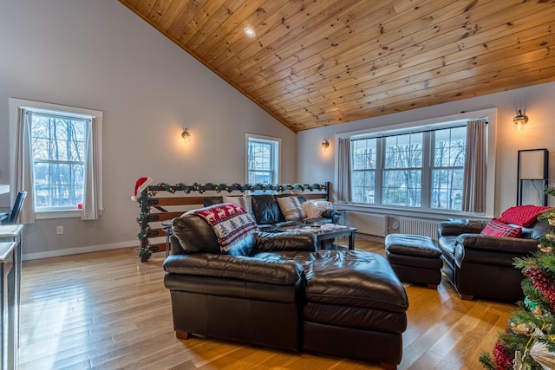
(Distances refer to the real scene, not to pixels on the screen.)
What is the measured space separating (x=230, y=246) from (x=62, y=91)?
12.7ft

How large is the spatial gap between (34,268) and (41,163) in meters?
1.52

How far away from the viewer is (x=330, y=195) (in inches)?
235

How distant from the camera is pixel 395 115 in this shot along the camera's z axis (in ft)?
15.9

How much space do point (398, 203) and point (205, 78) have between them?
4496 millimetres

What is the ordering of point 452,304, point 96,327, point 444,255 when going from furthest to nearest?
point 444,255 → point 452,304 → point 96,327

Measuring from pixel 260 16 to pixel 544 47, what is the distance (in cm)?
341

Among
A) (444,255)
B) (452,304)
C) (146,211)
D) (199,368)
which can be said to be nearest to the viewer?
(199,368)

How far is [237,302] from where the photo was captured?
1.77m

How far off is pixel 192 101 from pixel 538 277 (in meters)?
5.31

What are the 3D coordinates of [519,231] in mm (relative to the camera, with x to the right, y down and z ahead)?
(2383, 460, 2590)

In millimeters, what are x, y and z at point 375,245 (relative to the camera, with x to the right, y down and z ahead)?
(1768, 1090, 4730)

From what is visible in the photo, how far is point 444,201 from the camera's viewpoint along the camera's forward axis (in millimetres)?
4371

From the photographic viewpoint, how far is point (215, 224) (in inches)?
80.8

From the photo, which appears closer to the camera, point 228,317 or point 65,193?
point 228,317

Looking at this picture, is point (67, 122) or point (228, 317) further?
point (67, 122)

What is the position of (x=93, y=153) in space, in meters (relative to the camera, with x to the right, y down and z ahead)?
(-2.89, -0.49, 4.12)

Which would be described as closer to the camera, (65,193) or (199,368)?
(199,368)

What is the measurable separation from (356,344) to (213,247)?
115 centimetres

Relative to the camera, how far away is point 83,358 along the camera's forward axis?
1701mm

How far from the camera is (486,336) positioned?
1965 millimetres

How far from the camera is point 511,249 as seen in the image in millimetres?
2424

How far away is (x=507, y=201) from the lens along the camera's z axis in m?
3.67
